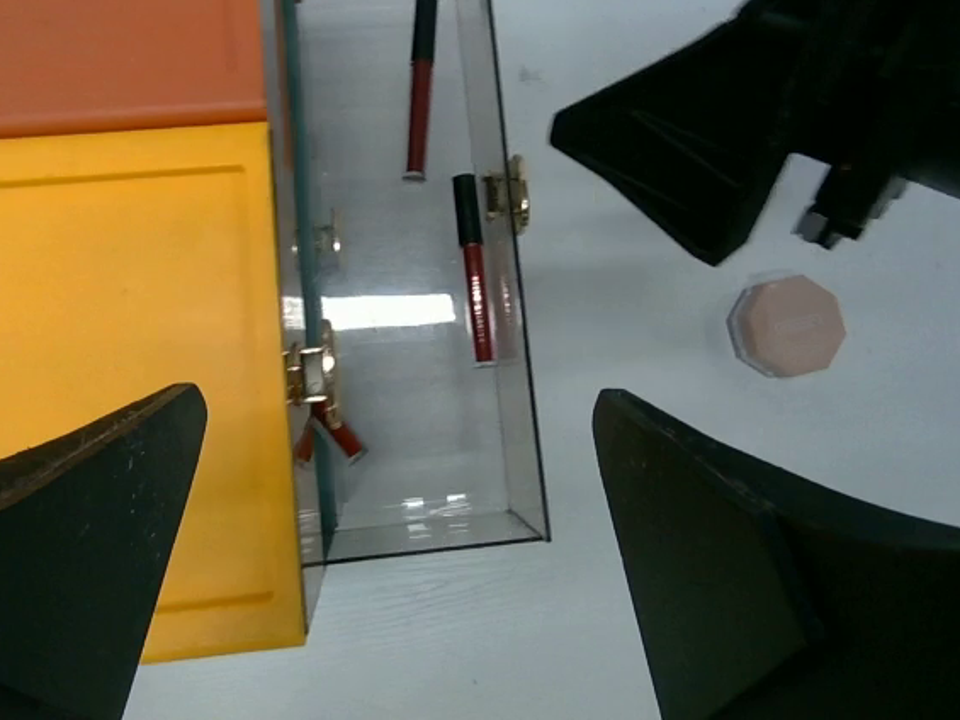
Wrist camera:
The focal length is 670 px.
[request] Which direction of camera yaw, left or right, would bring the puff closer to the middle of the image?
[reply] right
[request] To stack the lid on top of the puff, which way across the picture must the lid be moved, right or left?
[reply] right
[request] If you convert top-origin pixel y to y-up coordinates using y' = height - y, which has the smaller y', the lid or the puff?
[reply] the lid
